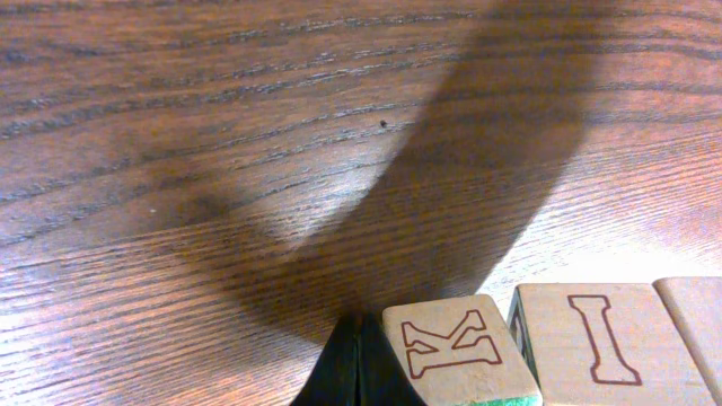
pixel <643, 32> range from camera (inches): 4.2
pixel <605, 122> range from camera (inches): 4.5
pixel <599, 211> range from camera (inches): 5.2
